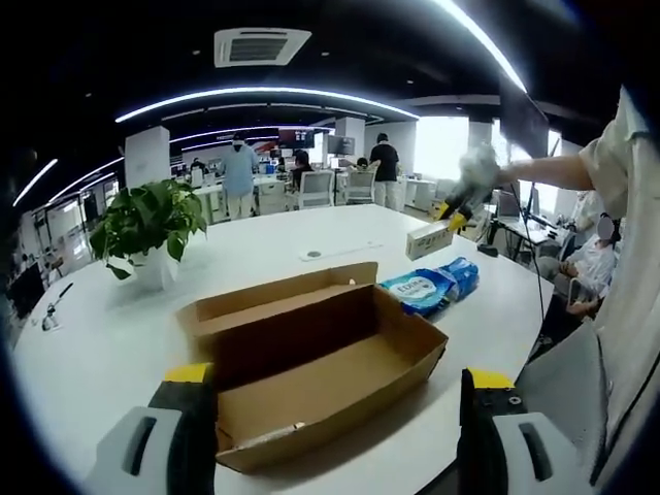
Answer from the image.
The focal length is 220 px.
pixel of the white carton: column 427, row 240
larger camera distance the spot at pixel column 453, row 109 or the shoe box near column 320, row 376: spot at pixel column 453, row 109
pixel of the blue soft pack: column 433, row 286
